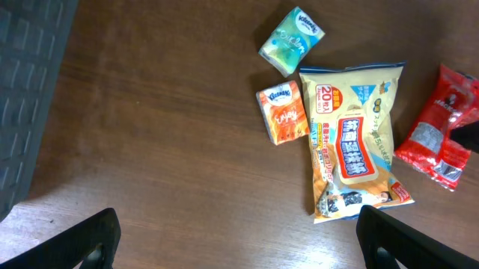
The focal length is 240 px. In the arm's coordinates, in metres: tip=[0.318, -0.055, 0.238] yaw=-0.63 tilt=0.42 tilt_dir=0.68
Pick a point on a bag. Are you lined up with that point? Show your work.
Bag: at (435, 154)
Going straight down, the gripper lands at: (220, 149)
Gap right in the image ≈ 0.302 m
Gap up in the image ≈ -0.006 m
Image right, in the arm's axes = (cos(yaw), sin(yaw)) = (cos(-0.63), sin(-0.63)) = (0.808, -0.589)
Image up, in the arm's axes = (-sin(yaw), cos(yaw)) = (0.589, 0.808)
Move = gap right * image right + gap up * image up = 0.302 * (0.808, -0.589) + (-0.006) * (0.589, 0.808) = (0.240, -0.183) m
Goal = tip + move = (0.318, -0.055) + (0.240, -0.183) = (0.558, -0.238) m
Length of the move = sqrt(0.240^2 + (-0.183)^2) = 0.302 m
Lined up (within 0.02 m)? 0.302 >= 0.02, so no
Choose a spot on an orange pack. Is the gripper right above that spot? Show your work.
Orange pack: at (280, 101)
Going straight down, the gripper lands at: (220, 149)
Gap right in the image ≈ 0.075 m
Gap up in the image ≈ 0.065 m
Image right, in the arm's axes = (cos(yaw), sin(yaw)) = (cos(-0.63), sin(-0.63)) = (0.808, -0.589)
Image up, in the arm's axes = (-sin(yaw), cos(yaw)) = (0.589, 0.808)
Move = gap right * image right + gap up * image up = 0.075 * (0.808, -0.589) + 0.065 * (0.589, 0.808) = (0.099, 0.008) m
Goal = tip + move = (0.318, -0.055) + (0.099, 0.008) = (0.417, -0.047) m
Length of the move = sqrt(0.099^2 + 0.008^2) = 0.099 m
Lined up (within 0.02 m)? 0.099 >= 0.02, so no
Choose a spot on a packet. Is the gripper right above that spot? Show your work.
Packet: at (349, 94)
Going straight down, the gripper lands at: (220, 149)
Gap right in the image ≈ 0.169 m
Gap up in the image ≈ 0.075 m
Image right, in the arm's axes = (cos(yaw), sin(yaw)) = (cos(-0.63), sin(-0.63)) = (0.808, -0.589)
Image up, in the arm's axes = (-sin(yaw), cos(yaw)) = (0.589, 0.808)
Move = gap right * image right + gap up * image up = 0.169 * (0.808, -0.589) + 0.075 * (0.589, 0.808) = (0.181, -0.039) m
Goal = tip + move = (0.318, -0.055) + (0.181, -0.039) = (0.499, -0.094) m
Length of the move = sqrt(0.181^2 + (-0.039)^2) = 0.185 m
Lined up (within 0.02 m)? 0.185 >= 0.02, so no
